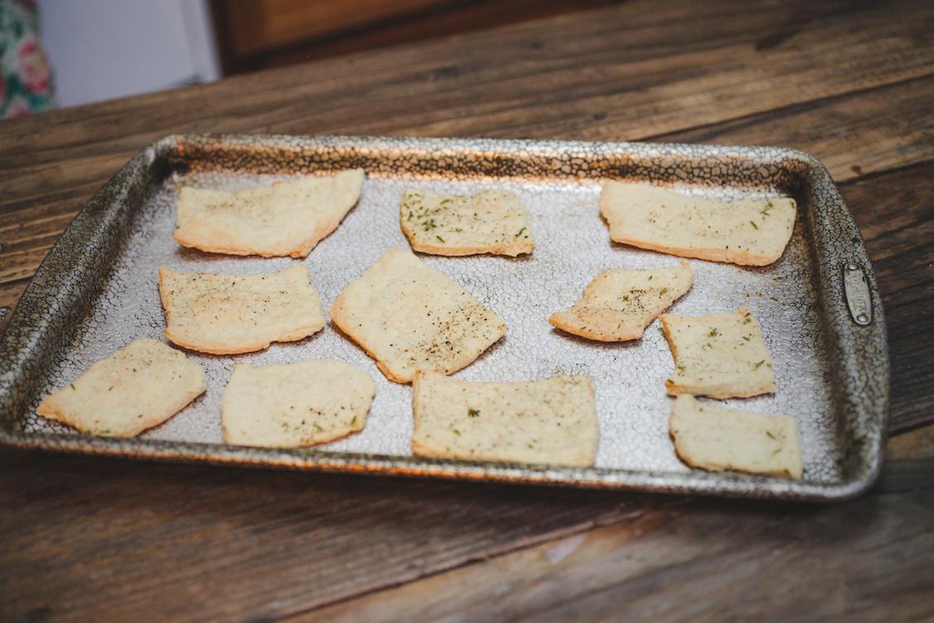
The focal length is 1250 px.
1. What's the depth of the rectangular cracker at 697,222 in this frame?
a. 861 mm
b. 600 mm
b
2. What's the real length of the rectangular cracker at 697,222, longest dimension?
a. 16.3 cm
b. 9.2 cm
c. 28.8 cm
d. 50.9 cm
b
